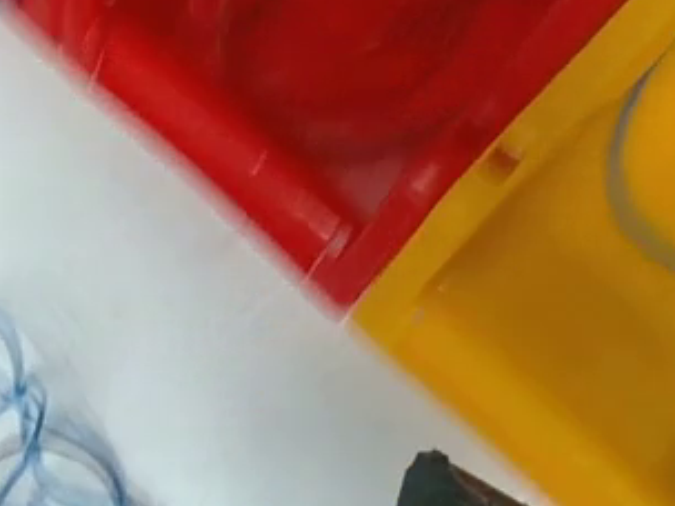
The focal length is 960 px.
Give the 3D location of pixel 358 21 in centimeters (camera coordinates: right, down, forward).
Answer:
(0.4, -7.2, 31.5)

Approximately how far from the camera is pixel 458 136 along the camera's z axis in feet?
0.767

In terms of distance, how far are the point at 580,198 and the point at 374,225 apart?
81 mm

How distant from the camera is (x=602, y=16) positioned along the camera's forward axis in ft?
0.756

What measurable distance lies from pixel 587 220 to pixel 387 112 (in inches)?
2.69

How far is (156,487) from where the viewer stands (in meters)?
0.320

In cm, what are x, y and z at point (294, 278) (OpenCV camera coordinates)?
(-1.6, 0.9, 31.8)

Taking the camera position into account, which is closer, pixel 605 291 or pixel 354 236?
pixel 354 236

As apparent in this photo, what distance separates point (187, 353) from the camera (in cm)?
32.0

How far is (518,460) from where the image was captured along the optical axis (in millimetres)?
272

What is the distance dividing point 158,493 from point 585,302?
0.494 feet

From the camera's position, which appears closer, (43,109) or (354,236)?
(354,236)

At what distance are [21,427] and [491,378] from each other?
0.169 meters

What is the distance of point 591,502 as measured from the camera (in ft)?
0.870

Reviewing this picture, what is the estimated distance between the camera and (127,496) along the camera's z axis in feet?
1.053

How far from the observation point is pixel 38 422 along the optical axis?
0.326 meters

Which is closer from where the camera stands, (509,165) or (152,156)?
(509,165)

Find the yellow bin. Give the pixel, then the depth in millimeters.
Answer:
(593,356), 301 millimeters
